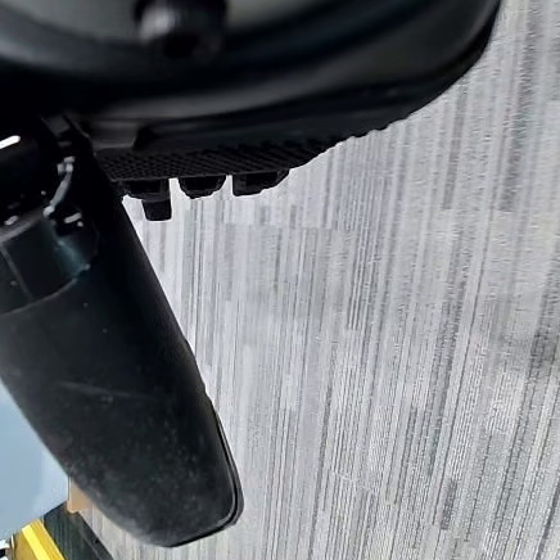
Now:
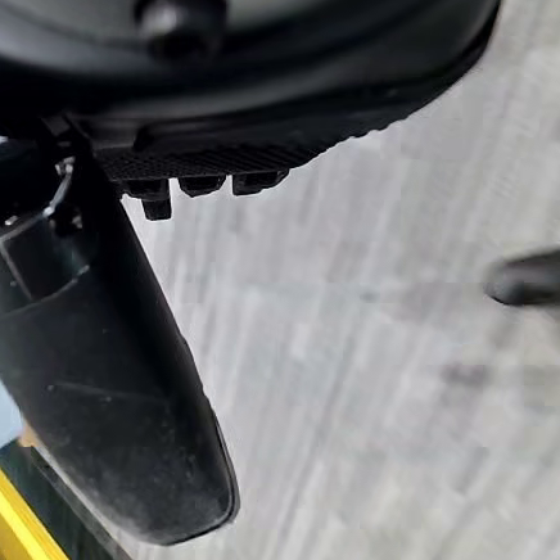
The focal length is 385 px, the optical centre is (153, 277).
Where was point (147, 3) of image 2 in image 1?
on the gripper
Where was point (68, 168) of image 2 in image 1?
on the gripper
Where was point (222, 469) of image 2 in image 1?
on the gripper
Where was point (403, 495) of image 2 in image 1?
out of view
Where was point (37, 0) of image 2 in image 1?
on the gripper
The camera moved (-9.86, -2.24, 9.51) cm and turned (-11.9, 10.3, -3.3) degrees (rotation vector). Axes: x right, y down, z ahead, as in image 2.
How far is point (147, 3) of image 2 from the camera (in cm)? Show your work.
Same point in image 1: it moves with the camera, so can't triangulate
Depth ≈ 4.4 cm
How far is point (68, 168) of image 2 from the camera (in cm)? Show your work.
Same point in image 1: it moves with the camera, so can't triangulate
Depth ≈ 6.1 cm
